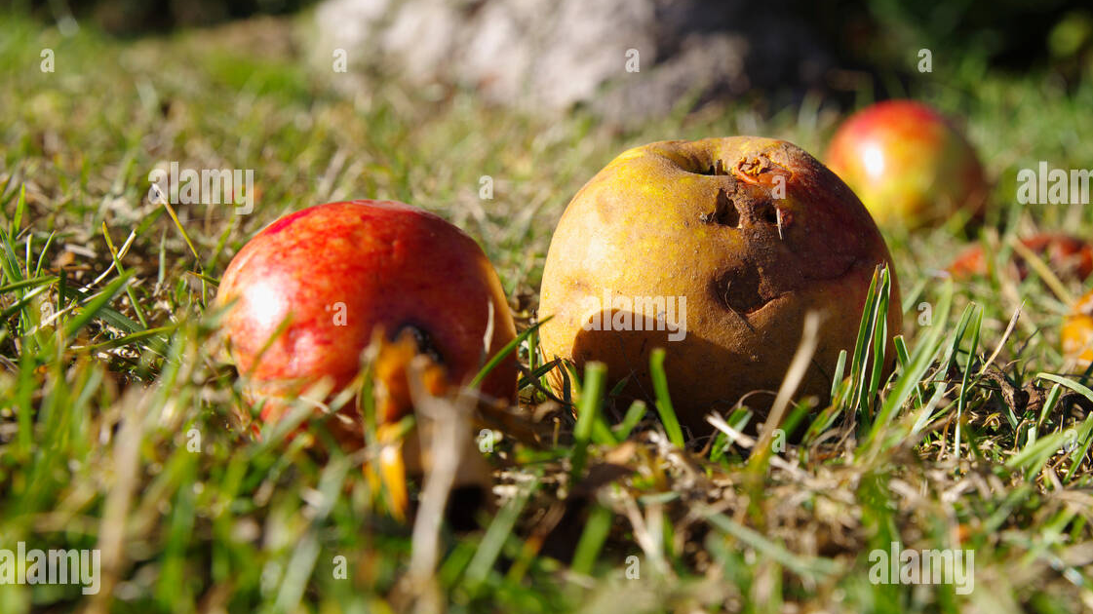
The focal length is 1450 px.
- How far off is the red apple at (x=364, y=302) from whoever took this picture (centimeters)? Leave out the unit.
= 30.3
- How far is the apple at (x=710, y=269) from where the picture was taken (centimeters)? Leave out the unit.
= 32.1
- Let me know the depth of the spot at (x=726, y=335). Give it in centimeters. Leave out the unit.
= 32.3
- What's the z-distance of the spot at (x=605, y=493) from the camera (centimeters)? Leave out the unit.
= 29.6
